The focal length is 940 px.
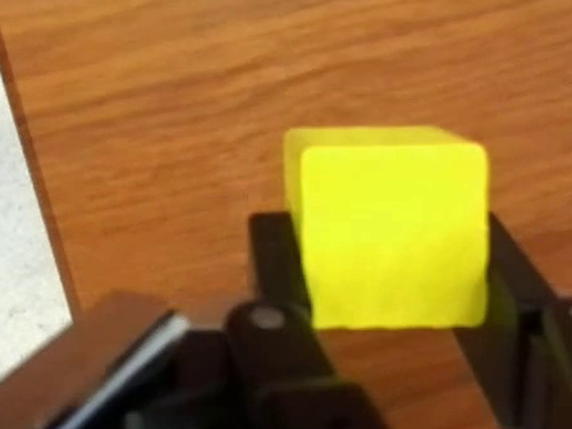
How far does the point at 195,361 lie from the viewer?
0.125 meters

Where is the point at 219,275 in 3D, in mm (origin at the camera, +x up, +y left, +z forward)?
(-17, 18, 257)

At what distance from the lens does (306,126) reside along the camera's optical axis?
247mm

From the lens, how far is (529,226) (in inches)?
9.86

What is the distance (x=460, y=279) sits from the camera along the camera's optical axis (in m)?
0.157

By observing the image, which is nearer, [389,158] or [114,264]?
[389,158]

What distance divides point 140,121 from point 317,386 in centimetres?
15.6

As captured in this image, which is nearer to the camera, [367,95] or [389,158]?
[389,158]

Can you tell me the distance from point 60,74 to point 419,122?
3.77 inches

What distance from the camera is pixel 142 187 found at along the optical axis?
0.830 ft

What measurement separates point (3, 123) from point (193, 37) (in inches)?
33.13

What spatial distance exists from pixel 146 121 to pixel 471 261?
0.119 metres

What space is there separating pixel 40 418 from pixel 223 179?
0.152 meters

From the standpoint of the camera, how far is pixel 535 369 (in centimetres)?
13.8

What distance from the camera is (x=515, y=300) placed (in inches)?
5.57

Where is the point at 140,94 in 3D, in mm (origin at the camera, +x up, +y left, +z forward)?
(32, 39, 247)

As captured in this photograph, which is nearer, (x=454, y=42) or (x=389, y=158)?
(x=389, y=158)

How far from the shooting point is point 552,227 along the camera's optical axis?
250mm

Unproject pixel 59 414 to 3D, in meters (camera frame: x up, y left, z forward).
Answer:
(-0.022, 0.025, 0.103)

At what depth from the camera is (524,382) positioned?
0.142m

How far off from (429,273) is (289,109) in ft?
0.329
